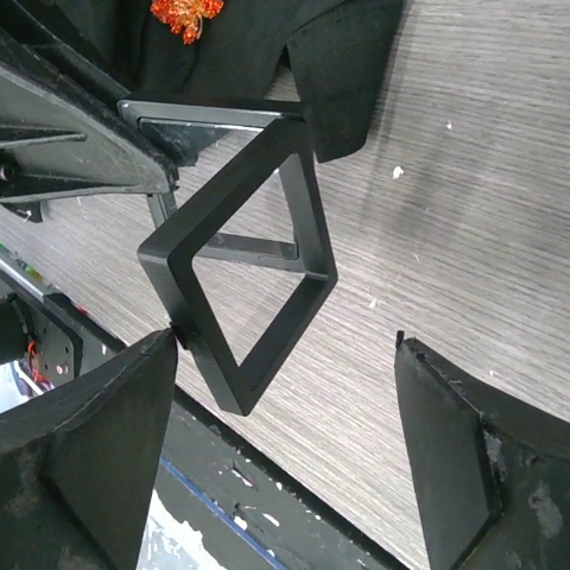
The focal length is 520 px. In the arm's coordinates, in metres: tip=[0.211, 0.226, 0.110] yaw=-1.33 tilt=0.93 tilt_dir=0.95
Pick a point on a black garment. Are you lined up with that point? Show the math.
Black garment: pixel (334, 35)
Where the gripper would land if lowered vertically: (436, 287)
Gap right in the picture ~ -0.034 m
Gap up in the picture ~ 0.101 m
Picture right, in the arm's axes = (cos(yaw), sin(yaw)) = (cos(-1.33), sin(-1.33)) = (0.238, -0.971)
Picture up, in the arm's axes = (-sin(yaw), cos(yaw)) = (0.971, 0.238)
Move = gap right * picture right + gap up * picture up = -0.034 * (0.238, -0.971) + 0.101 * (0.971, 0.238) = (0.090, 0.057) m
Target = tip + move = (0.211, 0.226) + (0.090, 0.057) = (0.301, 0.283) m
Length of the move = sqrt(0.090**2 + 0.057**2) = 0.107 m
Lined up (within 0.02 m)? 0.107 >= 0.02, so no
